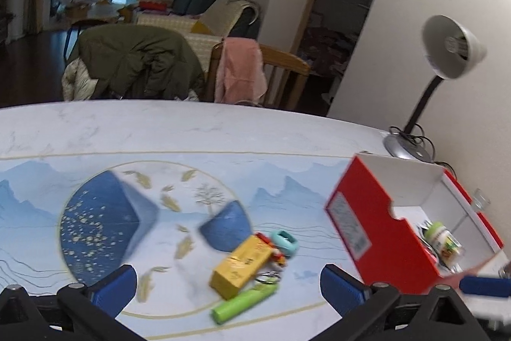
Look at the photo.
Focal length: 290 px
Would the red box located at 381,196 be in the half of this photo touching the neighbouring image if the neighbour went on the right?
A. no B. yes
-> B
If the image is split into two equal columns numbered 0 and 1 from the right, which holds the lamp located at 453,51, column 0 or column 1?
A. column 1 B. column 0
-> B
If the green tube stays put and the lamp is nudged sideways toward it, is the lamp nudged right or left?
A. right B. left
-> B
